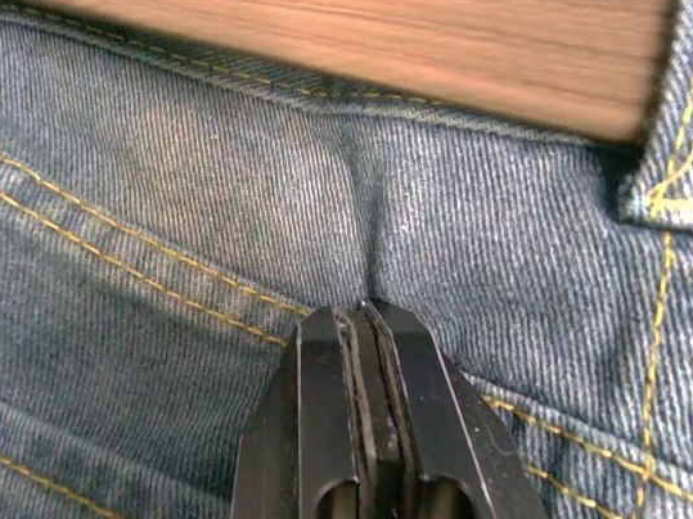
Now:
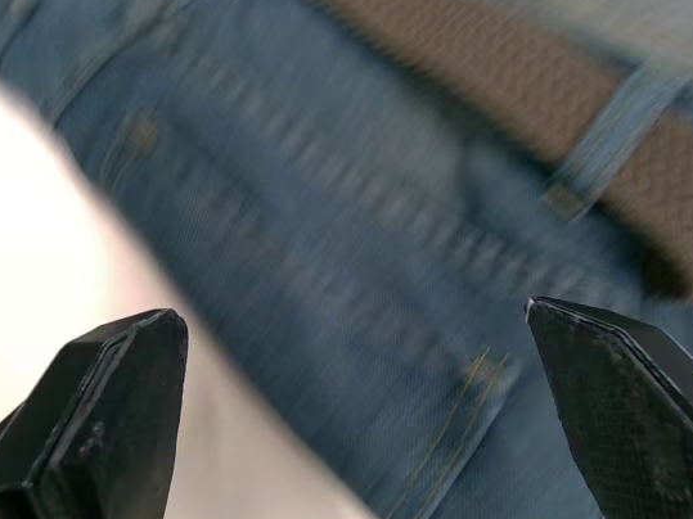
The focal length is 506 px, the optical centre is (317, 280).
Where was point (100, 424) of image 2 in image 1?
on the gripper
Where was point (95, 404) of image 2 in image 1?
on the gripper
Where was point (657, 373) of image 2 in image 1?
on the gripper
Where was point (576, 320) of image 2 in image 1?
on the gripper
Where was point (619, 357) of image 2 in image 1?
on the gripper
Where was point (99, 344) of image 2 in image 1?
on the gripper
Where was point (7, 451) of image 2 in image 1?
on the gripper
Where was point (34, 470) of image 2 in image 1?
on the gripper
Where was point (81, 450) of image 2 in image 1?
on the gripper
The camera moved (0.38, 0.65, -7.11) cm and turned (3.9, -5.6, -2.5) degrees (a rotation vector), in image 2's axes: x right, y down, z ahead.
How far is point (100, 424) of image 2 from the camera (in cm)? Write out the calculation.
Same point in image 1: it moves with the camera, so can't triangulate
Depth ~ 6.2 cm
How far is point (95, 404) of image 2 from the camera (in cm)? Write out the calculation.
Same point in image 1: it moves with the camera, so can't triangulate
Depth ~ 6.2 cm
